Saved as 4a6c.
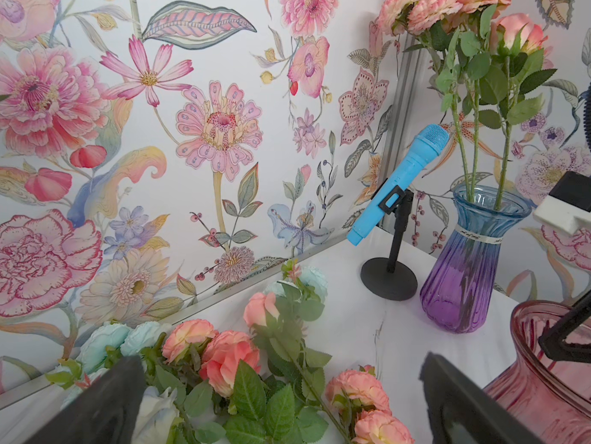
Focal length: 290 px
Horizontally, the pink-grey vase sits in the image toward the right.
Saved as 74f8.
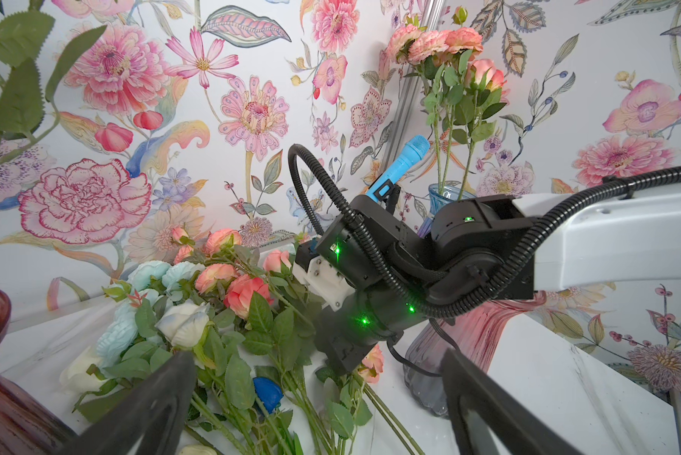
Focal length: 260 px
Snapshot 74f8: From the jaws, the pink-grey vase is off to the right as seen in the photo.
